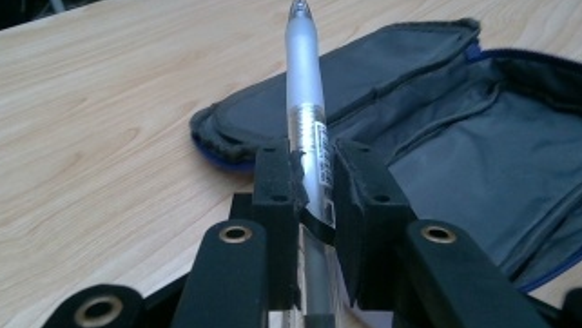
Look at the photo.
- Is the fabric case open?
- Yes, it's open.
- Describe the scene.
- A black robotic or hand-held gripper has a clear and white pen between its jaws. Behind it, an open dark grey fabric case with blue edging lies on a light wood-grain surface.
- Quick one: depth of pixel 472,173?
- 24.1 centimeters or so.
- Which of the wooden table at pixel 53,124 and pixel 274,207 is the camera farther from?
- The wooden table at pixel 53,124 is more distant.
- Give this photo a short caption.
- A black gripper holds a white pen near an open grey pouch on a wooden table.
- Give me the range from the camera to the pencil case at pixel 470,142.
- The camera is 25.9 centimeters from the pencil case at pixel 470,142.
